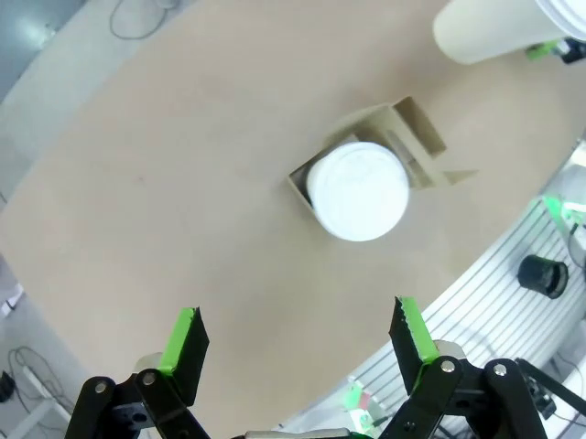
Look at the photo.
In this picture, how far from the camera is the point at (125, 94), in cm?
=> 43.3
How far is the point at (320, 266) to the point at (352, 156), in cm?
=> 22.7
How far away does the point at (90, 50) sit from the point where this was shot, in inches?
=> 49.8
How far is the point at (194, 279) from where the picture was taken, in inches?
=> 18.1
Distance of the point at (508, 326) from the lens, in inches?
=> 25.3
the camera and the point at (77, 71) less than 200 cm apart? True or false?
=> True
